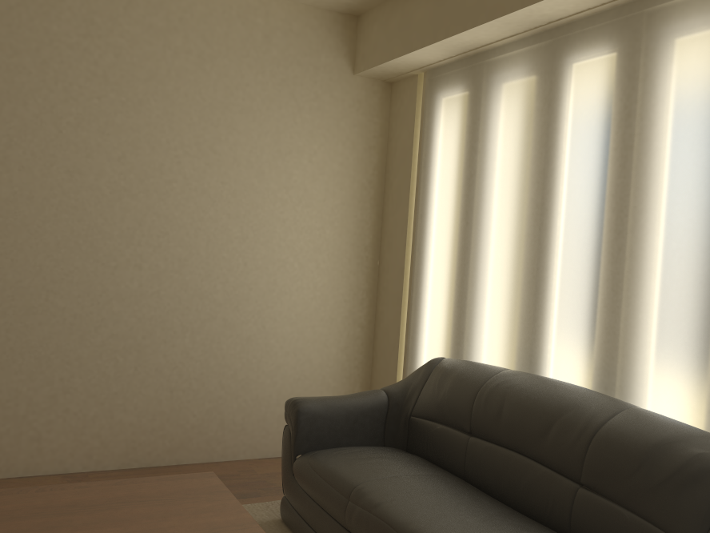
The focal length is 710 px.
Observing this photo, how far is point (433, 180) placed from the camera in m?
4.40

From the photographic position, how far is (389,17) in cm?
441

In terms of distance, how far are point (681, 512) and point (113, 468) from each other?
3.20 meters

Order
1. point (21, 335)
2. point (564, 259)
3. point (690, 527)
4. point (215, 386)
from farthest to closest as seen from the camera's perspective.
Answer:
1. point (215, 386)
2. point (21, 335)
3. point (564, 259)
4. point (690, 527)

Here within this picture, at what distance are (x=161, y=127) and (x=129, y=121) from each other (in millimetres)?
185

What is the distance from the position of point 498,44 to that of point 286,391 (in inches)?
100

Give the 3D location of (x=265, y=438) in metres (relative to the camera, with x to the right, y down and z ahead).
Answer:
(-0.59, 1.14, 4.70)

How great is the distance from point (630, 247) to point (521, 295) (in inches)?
28.1

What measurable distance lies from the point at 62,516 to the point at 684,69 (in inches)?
112

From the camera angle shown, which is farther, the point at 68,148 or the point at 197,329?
the point at 197,329

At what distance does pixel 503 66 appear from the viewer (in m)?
3.84

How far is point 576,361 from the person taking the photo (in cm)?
329

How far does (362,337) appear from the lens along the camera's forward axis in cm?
498

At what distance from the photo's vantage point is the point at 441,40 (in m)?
3.88

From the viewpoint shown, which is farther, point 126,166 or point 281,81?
point 281,81

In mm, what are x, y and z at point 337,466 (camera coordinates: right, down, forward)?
(-82, 902, 3213)

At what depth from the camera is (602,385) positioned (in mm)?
3145

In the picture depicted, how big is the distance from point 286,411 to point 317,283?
131 centimetres

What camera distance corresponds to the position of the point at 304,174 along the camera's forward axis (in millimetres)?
4703

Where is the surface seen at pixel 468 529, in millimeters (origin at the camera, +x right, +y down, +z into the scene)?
(406, 937, 2560)

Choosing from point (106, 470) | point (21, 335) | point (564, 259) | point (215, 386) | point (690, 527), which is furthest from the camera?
point (215, 386)

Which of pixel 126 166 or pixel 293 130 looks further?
pixel 293 130

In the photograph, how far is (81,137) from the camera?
405cm
